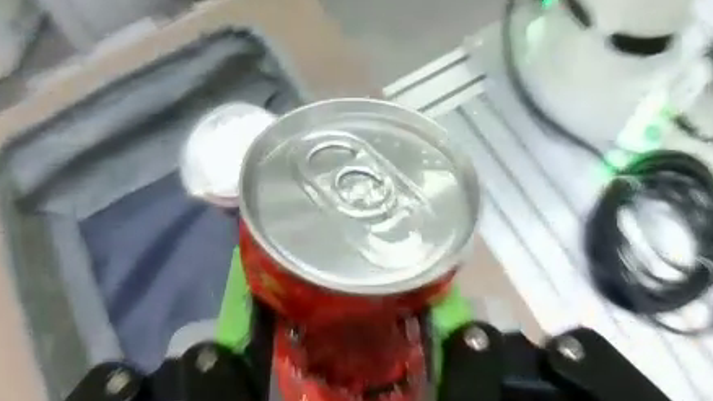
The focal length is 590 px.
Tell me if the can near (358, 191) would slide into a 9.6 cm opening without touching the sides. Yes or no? Yes.
